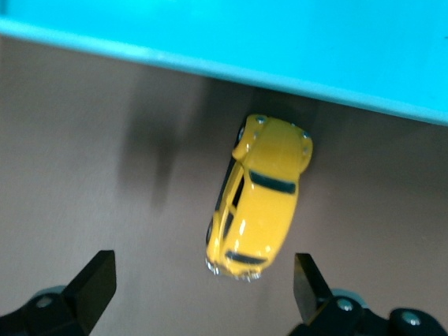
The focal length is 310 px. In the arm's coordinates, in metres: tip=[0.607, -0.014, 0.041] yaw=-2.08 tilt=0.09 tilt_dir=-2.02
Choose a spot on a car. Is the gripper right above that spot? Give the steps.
Car: pixel (260, 198)
Spot straight below the gripper: (205, 228)
Offset right in the picture ≈ 0.033 m
Offset up in the picture ≈ 0.027 m
Picture right, in the arm's axes = (cos(yaw), sin(yaw)) = (cos(-2.08), sin(-2.08)) = (-0.487, -0.873)
Picture up, in the arm's axes = (-sin(yaw), cos(yaw)) = (0.873, -0.487)
Move = offset right · picture right + offset up · picture up = 0.033 · (-0.487, -0.873) + 0.027 · (0.873, -0.487) = (0.007, -0.042) m
Target = tip + move = (0.607, -0.014) + (0.007, -0.042) = (0.614, -0.056) m
Distance to move = √(0.007² + (-0.042)²) = 0.043 m
Lined up (within 0.02 m)? 0.043 ≥ 0.02, so no
